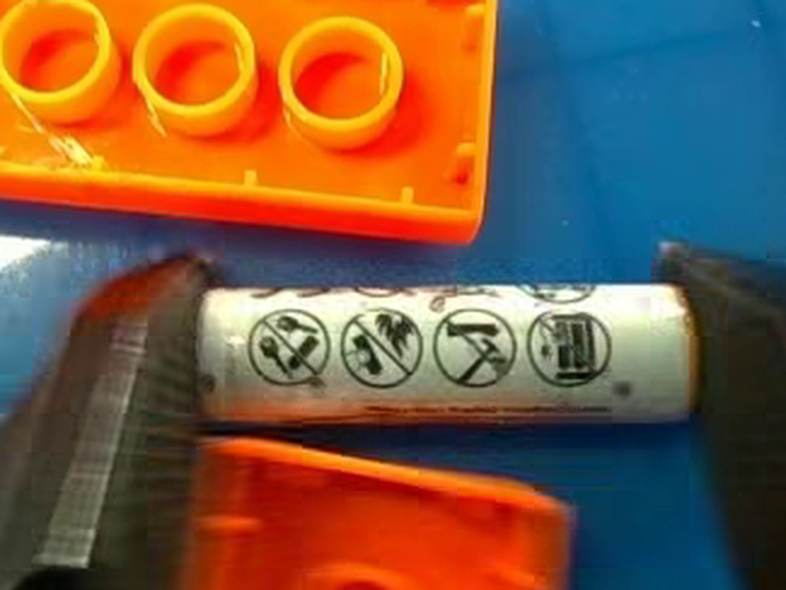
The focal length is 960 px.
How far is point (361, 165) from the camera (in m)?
0.111
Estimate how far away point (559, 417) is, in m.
0.097
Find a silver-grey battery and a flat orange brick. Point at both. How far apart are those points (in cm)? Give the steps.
Silver-grey battery: at (446, 354), depth: about 9.6 cm
Flat orange brick: at (209, 100), depth: about 11.4 cm
Offset across the image: about 3.8 cm
Depth offset = 11.4 - 9.6 = 1.8 cm
Straight-line distance = sqrt(offset across the image^2 + depth offset^2) = sqrt(3.8^2 + 1.8^2) = 4.2 cm
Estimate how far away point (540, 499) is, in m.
0.094
